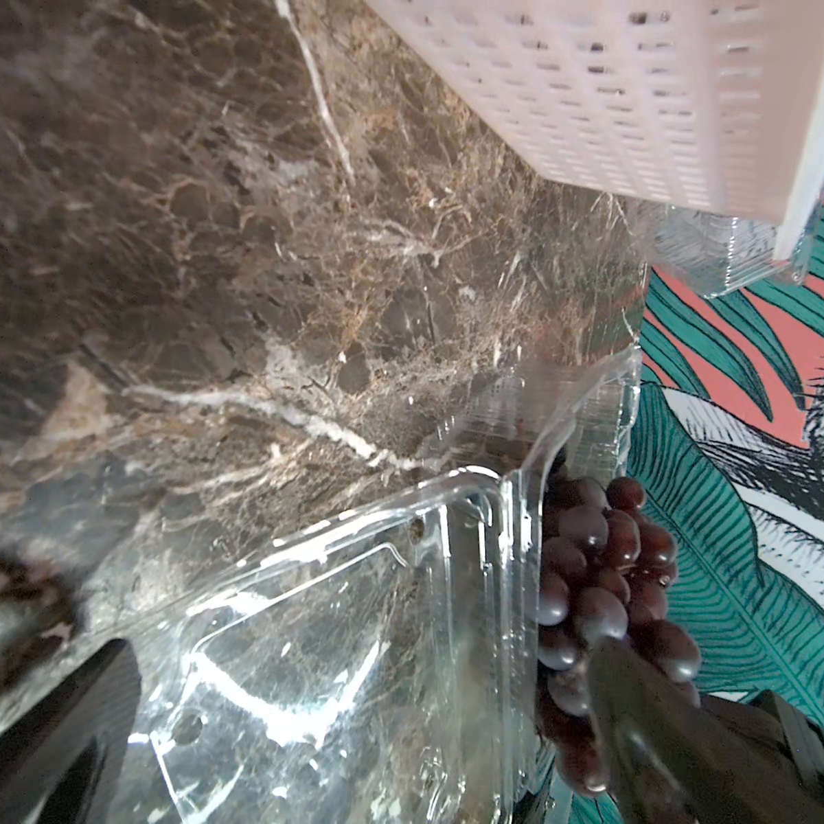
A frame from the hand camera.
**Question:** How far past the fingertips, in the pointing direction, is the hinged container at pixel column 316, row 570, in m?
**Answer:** 0.054m

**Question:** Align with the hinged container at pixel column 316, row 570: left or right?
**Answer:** Left

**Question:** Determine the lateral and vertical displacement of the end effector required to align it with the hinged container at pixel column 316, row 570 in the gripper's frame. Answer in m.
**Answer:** Left 0.014m; down 0.032m

